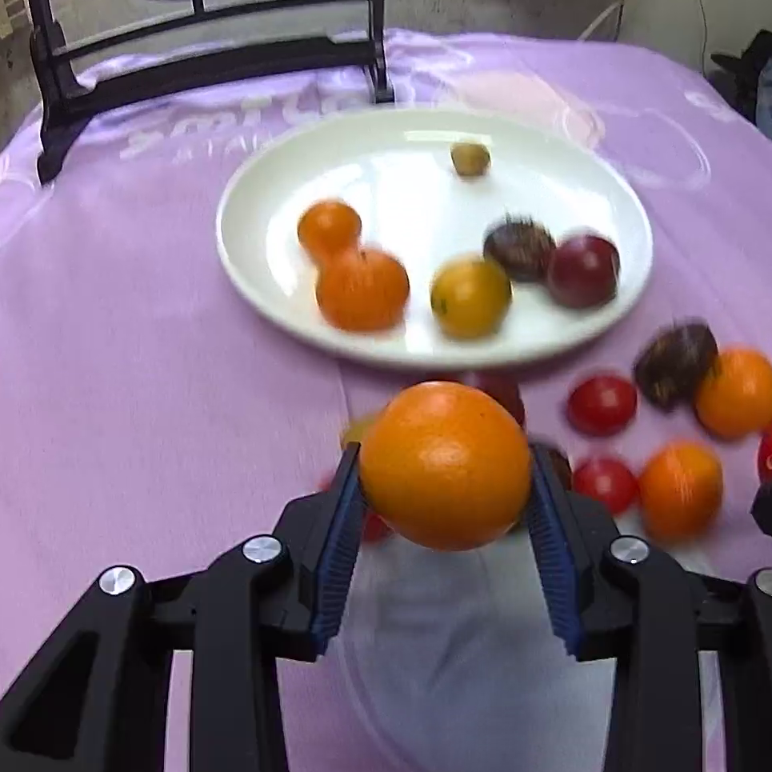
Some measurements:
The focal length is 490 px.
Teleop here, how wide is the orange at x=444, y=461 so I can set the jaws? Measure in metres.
0.037
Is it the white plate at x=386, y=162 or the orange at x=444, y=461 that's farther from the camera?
white plate
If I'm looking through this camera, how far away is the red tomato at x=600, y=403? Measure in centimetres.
20.5
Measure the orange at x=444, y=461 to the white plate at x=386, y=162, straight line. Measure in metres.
0.295
